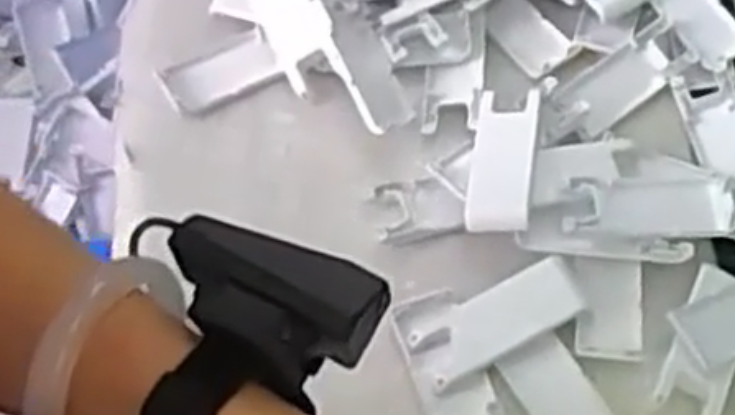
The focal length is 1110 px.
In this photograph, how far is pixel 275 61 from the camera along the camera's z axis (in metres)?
0.725

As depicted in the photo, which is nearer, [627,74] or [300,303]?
[300,303]

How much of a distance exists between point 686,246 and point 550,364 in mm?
109

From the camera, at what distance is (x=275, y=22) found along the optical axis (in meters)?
0.726

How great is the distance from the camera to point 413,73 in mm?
732

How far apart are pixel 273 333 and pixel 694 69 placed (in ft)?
1.483

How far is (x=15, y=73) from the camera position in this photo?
38.31 inches

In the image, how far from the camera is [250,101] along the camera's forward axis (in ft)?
2.352

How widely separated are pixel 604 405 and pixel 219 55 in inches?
12.95

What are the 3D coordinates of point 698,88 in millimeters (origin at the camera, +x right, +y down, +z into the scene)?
(218, -79, 712)

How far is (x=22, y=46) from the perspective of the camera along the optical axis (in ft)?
3.152

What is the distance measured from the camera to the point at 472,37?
73.0 centimetres

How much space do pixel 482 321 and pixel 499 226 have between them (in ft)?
0.190

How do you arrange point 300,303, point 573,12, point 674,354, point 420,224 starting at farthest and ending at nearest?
point 573,12, point 420,224, point 674,354, point 300,303

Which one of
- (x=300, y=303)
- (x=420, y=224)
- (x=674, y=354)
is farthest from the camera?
(x=420, y=224)

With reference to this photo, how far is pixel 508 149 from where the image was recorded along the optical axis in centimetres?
67.3

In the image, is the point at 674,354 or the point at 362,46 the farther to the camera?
the point at 362,46

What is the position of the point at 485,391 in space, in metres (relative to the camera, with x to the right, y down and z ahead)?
(0.065, 0.100, 0.607)

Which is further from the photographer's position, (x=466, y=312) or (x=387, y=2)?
(x=387, y=2)

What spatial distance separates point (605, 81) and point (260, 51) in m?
0.225

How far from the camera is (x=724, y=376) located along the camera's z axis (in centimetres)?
59.9

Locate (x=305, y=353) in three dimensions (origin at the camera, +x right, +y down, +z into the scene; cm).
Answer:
(-2.0, 4.7, 36.9)

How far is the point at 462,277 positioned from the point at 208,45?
0.230 metres
